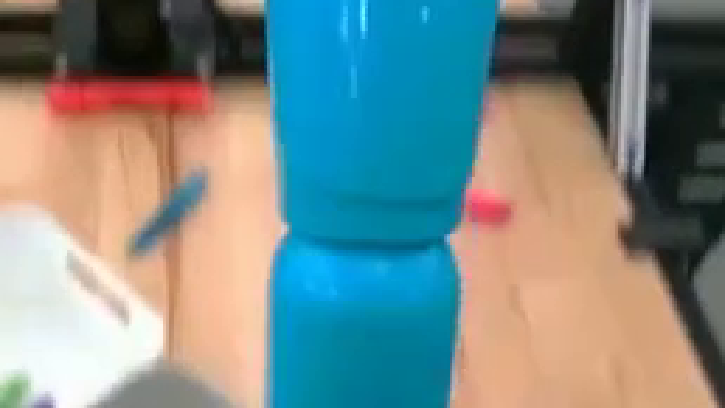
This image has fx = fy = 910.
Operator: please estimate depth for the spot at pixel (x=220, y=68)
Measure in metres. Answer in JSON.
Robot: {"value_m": 0.735}
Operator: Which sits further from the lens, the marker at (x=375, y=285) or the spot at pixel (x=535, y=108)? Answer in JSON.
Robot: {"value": "spot at pixel (x=535, y=108)"}
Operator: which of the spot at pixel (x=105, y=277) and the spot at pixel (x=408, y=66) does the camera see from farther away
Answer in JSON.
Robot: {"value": "spot at pixel (x=105, y=277)"}
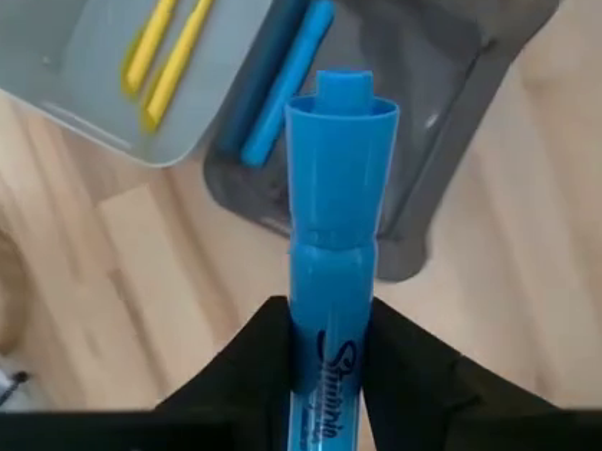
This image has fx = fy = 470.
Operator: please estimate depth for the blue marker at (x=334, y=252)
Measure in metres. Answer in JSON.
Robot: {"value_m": 0.082}
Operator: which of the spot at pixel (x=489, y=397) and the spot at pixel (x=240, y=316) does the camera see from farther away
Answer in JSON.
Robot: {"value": "spot at pixel (x=240, y=316)"}
